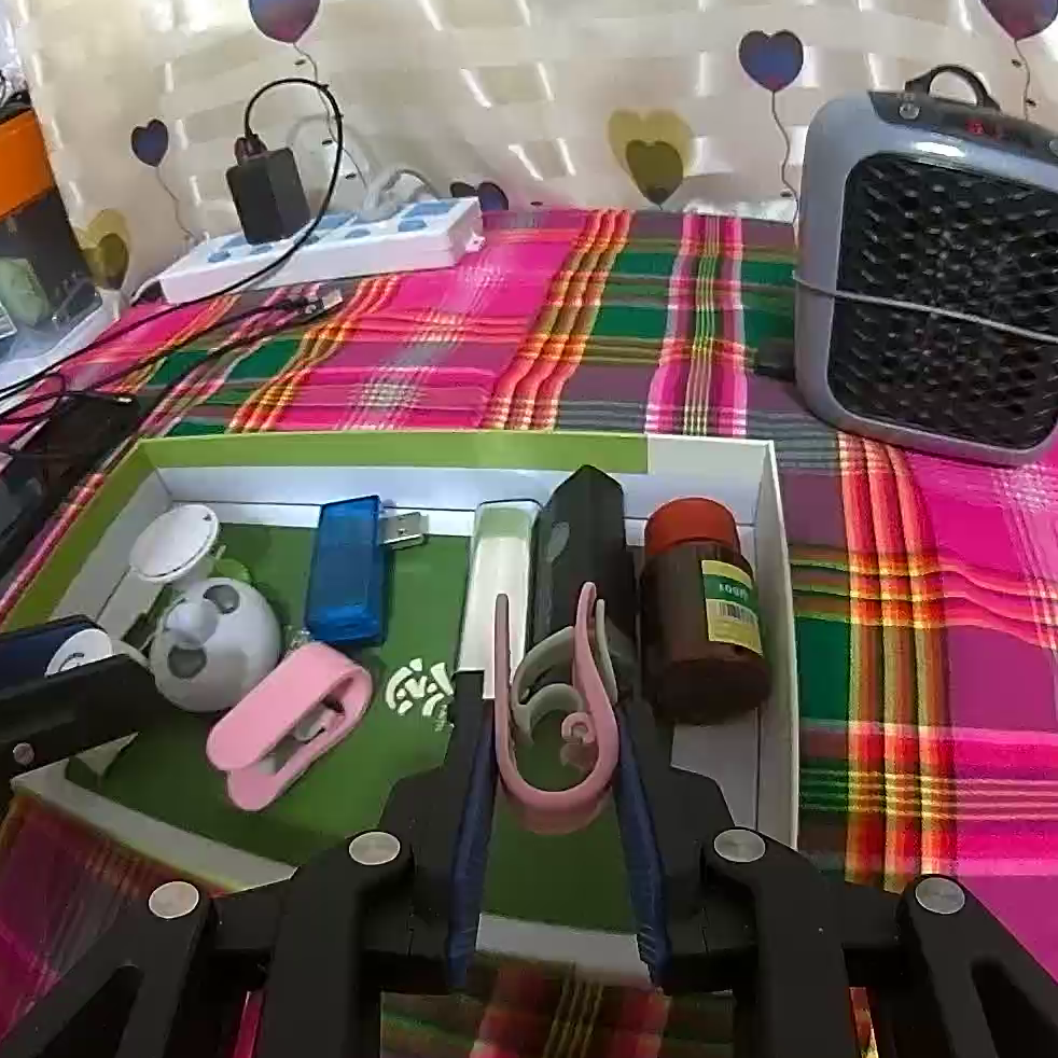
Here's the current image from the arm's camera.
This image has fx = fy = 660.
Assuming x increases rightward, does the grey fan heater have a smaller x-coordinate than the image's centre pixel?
no
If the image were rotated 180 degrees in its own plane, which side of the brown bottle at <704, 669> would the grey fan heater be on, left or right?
left
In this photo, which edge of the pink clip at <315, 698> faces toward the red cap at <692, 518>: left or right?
right
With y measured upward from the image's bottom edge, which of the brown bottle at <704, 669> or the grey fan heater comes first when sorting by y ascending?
the brown bottle
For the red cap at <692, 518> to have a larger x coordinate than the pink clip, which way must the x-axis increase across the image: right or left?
right
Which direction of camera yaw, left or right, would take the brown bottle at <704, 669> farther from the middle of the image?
left
